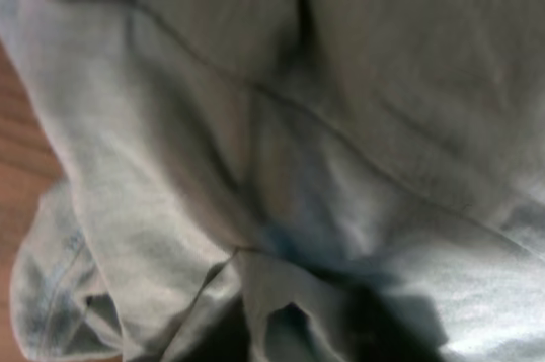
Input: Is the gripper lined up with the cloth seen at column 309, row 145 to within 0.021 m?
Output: No.
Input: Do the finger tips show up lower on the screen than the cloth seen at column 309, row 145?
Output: Yes.
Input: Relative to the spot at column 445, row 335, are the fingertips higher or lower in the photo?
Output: Higher.
